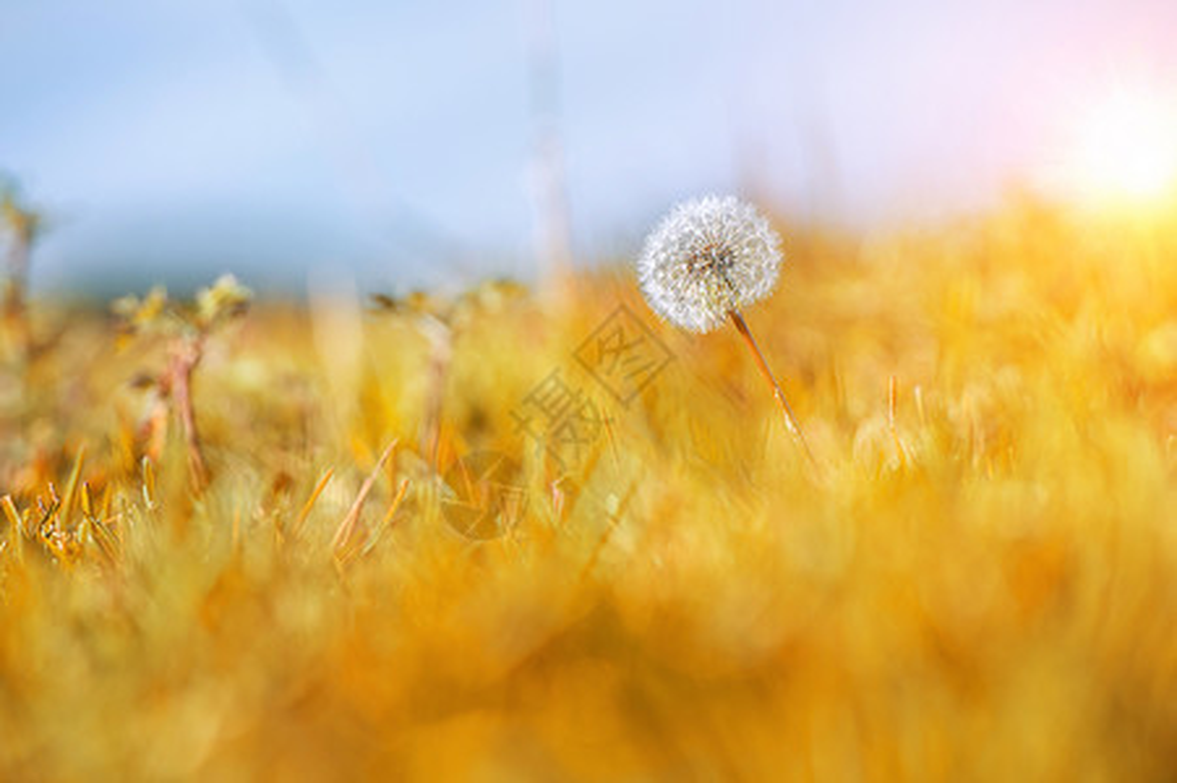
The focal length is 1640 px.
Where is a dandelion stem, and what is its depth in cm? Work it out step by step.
Location: (773, 384)
Endpoints: (732, 309), (815, 465)
Size in the image = sqrt((815 - 732)**2 + (465 - 309)**2) = 177 px
Real size ~ 5.5 cm
Depth = focal length * real size / size in the image = 1640 * 5.5 / 177 = 51.0 cm
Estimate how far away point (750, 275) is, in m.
0.53
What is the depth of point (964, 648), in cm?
39.0
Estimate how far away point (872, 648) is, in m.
0.38
